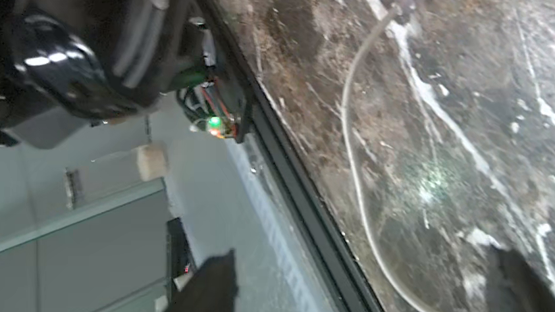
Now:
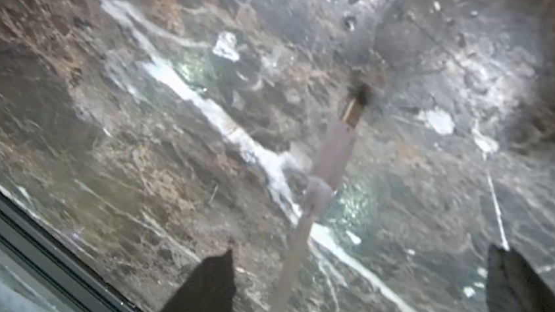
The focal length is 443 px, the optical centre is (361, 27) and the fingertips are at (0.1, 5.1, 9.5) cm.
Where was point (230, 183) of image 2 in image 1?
[380, 60]
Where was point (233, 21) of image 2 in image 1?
out of view
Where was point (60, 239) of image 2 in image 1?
[293, 141]
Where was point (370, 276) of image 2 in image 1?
[455, 127]
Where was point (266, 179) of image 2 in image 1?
[397, 49]
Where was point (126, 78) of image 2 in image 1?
out of view
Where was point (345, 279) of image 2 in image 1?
[441, 135]
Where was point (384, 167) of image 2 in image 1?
[457, 19]
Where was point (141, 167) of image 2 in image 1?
[339, 60]
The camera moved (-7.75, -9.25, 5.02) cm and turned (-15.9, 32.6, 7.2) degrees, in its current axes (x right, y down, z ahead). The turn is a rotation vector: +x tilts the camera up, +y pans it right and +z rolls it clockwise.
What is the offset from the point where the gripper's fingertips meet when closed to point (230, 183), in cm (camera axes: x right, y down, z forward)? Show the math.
Match in image 1: (380, 60)
Lens distortion: small
Without the rotation = (380, 60) rotated by (15.9, -32.6, -7.2) degrees = (96, -57)
Parallax in y = -57 − 183 = -240 px
Pixels from centre = -57 − 27 = -84 px
Depth = (focal length × move down − pixels from centre × move ahead) / parallax = (443 × (-9.25) − (-84) × 5.02) / (-240) = (-4097.75 − (-421.68)) / (-240) = -3676.07 / (-240) = 15.3 cm
Right of the camera ≈ -4.5 cm
Down from the camera ≈ 5.1 cm
From the fingertips = (right, down, depth) − fingertips = (-4.5, 5.1, 15.3) − (0.1, 5.1, 9.5) = (-4.6, 0.0, 5.8) cm
Between the fingers? no
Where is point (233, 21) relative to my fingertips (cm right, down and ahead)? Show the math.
Match in image 1: out of view, so can't triangulate
Estimated depth ≈ 12.4 cm
Right of the camera = (x − centre x) × depth / focal length = (233 − 361) × 12.4 / 443 = -3.6 cm
Down from the camera = (y − centre y) × depth / focal length = (21 − 27) × 12.4 / 443 = -0.2 cm
From the fingertips = (right, down, depth) − fingertips = (-3.6, -0.2, 12.4) − (0.1, 5.1, 9.5) = (-3.7, -5.3, 2.9) cm
Between the fingers? no
